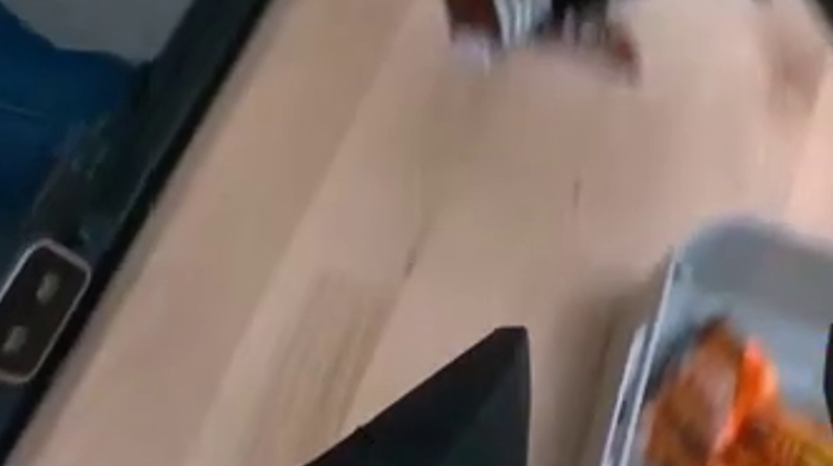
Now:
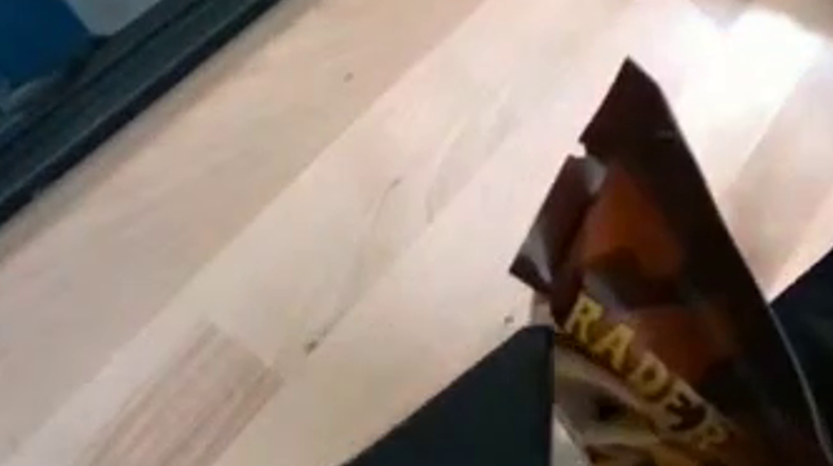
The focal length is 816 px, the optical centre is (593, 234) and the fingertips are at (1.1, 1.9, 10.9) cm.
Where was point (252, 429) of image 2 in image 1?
[385, 346]
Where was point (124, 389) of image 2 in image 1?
[272, 342]
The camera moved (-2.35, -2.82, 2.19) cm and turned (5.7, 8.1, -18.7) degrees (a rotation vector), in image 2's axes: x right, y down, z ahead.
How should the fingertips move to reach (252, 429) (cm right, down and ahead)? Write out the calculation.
Match in image 1: (385, 346)
Lens distortion: small
With the camera's turn undone = (385, 346) rotated by (-5.7, -8.1, 18.7) degrees = (214, 339)
Shift in y = 339 - 429 = -90 px
Pixels from centre = 339 - 234 = 105 px
Depth = (focal length * move down - pixels from centre * move ahead) / shift = (816 * (-2.82) - 105 * 2.19) / (-90) = (-2301.12 - 229.95) / (-90) = -2531.07 / (-90) = 28.1 cm
Right of the camera = (x - centre x) * depth / focal length = (252 - 593) * 28.1 / 816 = -11.7 cm
Down from the camera = (y - centre y) * depth / focal length = (429 - 234) * 28.1 / 816 = 6.7 cm
Offset = (right, down, depth) - fingertips = (-11.7, 6.7, 28.1) - (1.1, 1.9, 10.9) = (-12.8, 4.8, 17.2) cm
Between the fingers? no
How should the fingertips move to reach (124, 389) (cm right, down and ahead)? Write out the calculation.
Match in image 1: (272, 342)
Lens distortion: small
With the camera's turn undone = (272, 342) rotated by (-5.7, -8.1, 18.7) degrees = (93, 297)
Shift in y = 297 - 389 = -92 px
Pixels from centre = 297 - 234 = 63 px
Depth = (focal length * move down - pixels from centre * move ahead) / shift = (816 * (-2.82) - 63 * 2.19) / (-92) = (-2301.12 - 137.97) / (-92) = -2439.09 / (-92) = 26.5 cm
Right of the camera ~ -15.4 cm
Down from the camera ~ 5.1 cm
Offset = (right, down, depth) - fingertips = (-15.4, 5.1, 26.5) - (1.1, 1.9, 10.9) = (-16.5, 3.2, 15.6) cm
Between the fingers? no
